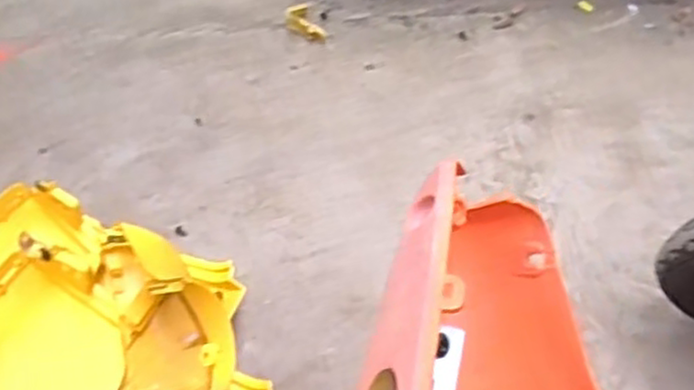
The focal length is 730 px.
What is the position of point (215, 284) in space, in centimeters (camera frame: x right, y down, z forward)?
(-15.9, 10.7, 87.9)

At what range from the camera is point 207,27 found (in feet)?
4.445

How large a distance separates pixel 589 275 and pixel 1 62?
97.8 cm

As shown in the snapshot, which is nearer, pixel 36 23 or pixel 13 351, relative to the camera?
pixel 13 351

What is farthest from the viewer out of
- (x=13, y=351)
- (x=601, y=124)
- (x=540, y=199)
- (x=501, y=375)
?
(x=601, y=124)

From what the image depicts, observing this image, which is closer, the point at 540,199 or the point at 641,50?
the point at 540,199

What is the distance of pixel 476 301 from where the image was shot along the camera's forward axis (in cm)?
36.2

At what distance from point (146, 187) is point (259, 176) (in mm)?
164

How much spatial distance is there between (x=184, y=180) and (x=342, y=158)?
238 millimetres

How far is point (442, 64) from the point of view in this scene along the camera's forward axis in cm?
131.8

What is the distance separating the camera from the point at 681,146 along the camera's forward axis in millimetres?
1216

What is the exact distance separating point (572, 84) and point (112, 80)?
0.798 metres

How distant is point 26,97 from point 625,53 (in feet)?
3.516

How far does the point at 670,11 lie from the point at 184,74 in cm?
98.7

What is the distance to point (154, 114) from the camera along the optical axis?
3.835 ft

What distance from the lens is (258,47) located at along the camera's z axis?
1324 millimetres

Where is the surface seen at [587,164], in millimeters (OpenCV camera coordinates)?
(375, -47, 1143)

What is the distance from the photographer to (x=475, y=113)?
1.226 m

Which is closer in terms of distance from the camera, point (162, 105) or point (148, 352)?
point (148, 352)

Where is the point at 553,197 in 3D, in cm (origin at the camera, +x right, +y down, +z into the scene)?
(31.0, 0.4, 109.9)

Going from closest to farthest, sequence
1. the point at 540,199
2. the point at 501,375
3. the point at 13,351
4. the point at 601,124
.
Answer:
the point at 501,375
the point at 13,351
the point at 540,199
the point at 601,124

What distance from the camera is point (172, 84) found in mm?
1223

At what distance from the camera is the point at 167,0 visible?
1439 mm
